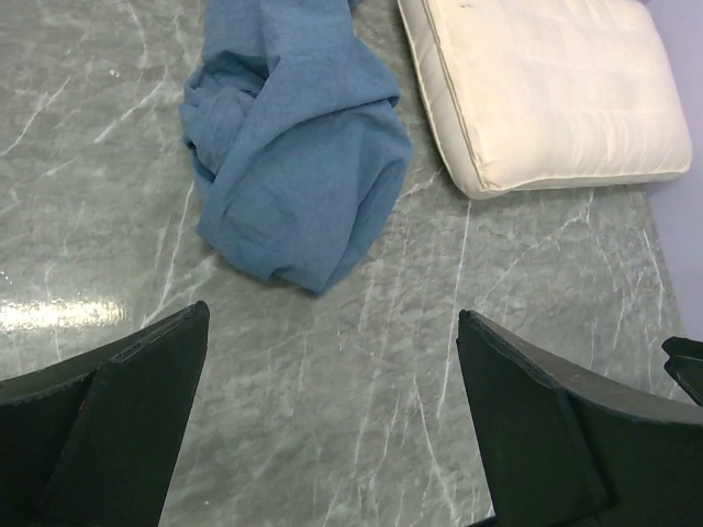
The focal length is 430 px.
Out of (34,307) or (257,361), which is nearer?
(34,307)

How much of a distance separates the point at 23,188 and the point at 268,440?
0.869 feet

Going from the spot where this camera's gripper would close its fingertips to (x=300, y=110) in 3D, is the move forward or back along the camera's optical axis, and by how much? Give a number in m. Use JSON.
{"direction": "forward", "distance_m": 0.143}

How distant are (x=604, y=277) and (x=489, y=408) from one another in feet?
1.910

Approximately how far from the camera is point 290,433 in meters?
0.356

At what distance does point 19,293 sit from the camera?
0.965 ft

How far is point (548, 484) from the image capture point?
0.082 m

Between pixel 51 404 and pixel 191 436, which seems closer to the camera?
pixel 51 404

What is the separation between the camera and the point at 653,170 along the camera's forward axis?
0.613 meters

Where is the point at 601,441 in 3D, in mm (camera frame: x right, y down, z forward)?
(38, 27, 65)

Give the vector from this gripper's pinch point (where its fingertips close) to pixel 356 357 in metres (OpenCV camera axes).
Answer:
(0.012, 0.067, 0.250)

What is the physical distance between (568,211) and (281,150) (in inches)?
17.80

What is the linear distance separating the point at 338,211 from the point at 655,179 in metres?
0.572

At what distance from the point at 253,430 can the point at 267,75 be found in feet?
0.969

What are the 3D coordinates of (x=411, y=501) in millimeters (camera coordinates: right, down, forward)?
(56, 215, 391)

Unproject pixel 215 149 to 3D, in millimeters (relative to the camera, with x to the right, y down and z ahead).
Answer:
(-97, -85, 311)

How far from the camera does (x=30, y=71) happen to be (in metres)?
0.329

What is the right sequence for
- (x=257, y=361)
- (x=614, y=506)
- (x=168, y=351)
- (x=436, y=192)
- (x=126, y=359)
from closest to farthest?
(x=614, y=506) < (x=126, y=359) < (x=168, y=351) < (x=257, y=361) < (x=436, y=192)

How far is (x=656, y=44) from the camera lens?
25.58 inches

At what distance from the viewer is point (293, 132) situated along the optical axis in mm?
321

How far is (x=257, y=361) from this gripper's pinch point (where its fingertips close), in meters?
0.228

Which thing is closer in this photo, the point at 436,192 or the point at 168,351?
the point at 168,351

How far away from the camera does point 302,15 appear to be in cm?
30.7

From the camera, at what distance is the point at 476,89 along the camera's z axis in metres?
0.447

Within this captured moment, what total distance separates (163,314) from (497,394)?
0.288 metres

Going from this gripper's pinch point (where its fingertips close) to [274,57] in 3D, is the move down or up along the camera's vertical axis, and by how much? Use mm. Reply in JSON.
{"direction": "up", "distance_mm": 159}

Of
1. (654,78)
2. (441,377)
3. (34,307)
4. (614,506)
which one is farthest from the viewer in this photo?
(654,78)
